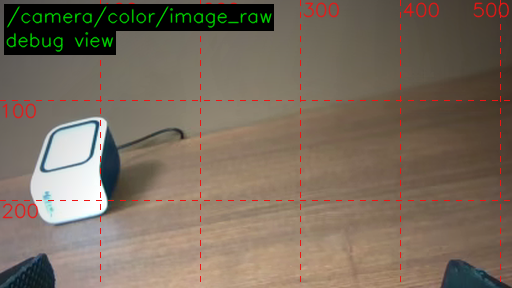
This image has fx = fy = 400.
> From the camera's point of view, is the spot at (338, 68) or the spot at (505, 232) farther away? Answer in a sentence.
From the camera's viewpoint, the farther of the spot at (505, 232) and the spot at (338, 68) is the spot at (338, 68).
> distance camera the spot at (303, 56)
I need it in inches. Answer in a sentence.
From the viewpoint of this photo, the spot at (303, 56) is 23.3 inches away.
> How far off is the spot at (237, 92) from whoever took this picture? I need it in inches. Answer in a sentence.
The z-distance from the camera to the spot at (237, 92) is 24.1 inches.
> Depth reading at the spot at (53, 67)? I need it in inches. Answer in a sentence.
The camera's distance to the spot at (53, 67) comes out to 22.8 inches.
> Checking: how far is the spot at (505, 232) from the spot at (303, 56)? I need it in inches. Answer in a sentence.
The estimated distance from the spot at (303, 56) to the spot at (505, 232) is 13.9 inches.
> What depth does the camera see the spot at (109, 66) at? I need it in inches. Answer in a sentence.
The estimated depth of the spot at (109, 66) from the camera is 23.0 inches.
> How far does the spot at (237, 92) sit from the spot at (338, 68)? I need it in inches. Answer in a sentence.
Measured in 3D, the distance from the spot at (338, 68) to the spot at (237, 92) is 6.1 inches.
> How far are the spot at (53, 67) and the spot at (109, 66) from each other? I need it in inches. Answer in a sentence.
The real-world distance between the spot at (53, 67) and the spot at (109, 66) is approximately 3.2 inches.
